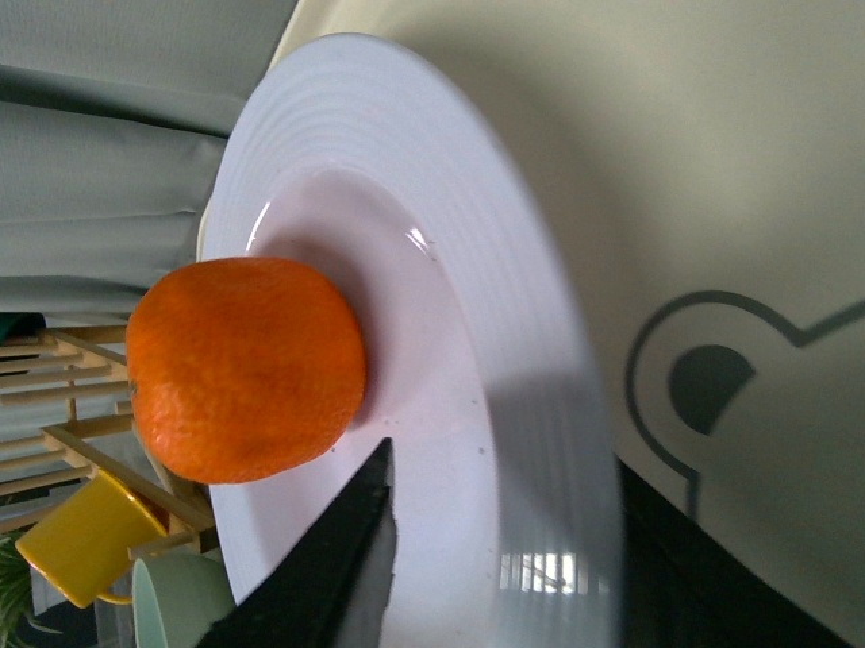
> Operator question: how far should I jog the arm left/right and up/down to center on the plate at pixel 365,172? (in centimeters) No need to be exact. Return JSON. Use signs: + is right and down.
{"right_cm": -3, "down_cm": -4}
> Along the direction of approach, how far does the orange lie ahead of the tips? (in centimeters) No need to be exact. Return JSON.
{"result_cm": 4}
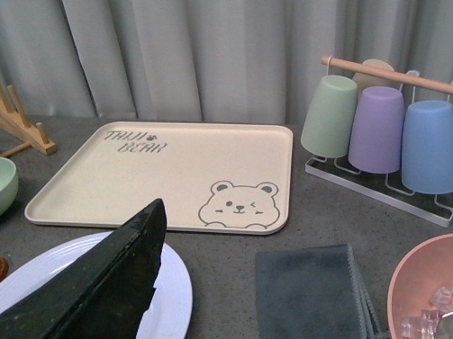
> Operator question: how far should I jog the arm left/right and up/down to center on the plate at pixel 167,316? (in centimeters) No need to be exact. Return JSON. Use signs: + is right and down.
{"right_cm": -12, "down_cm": 28}
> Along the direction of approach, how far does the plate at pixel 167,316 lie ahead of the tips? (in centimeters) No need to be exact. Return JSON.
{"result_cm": 14}
